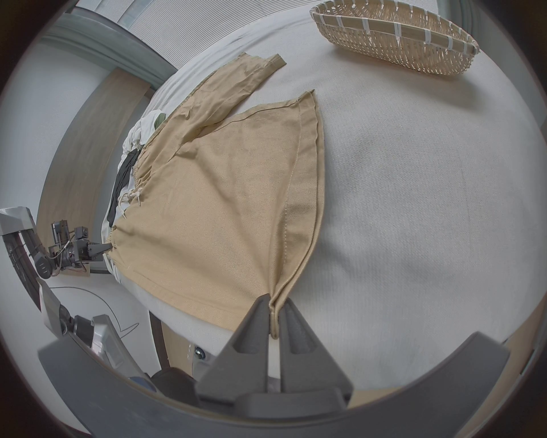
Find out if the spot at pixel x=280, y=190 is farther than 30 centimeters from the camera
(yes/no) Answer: no
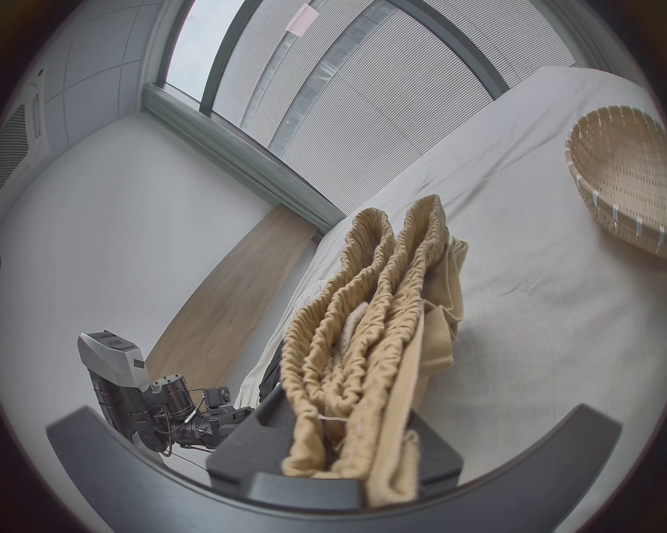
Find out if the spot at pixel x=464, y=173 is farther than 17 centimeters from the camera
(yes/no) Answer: yes
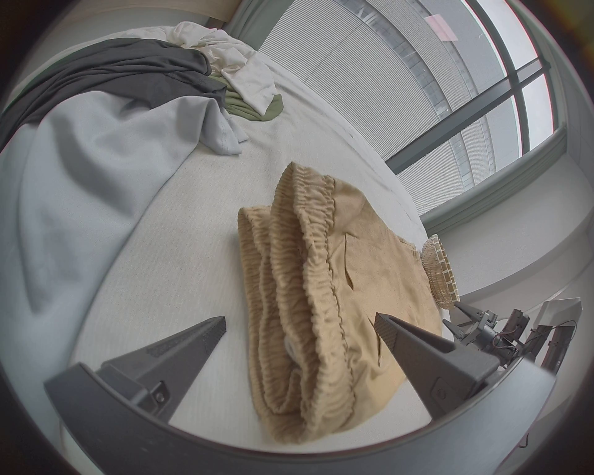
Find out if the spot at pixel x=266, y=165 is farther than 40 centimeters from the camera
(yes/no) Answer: no
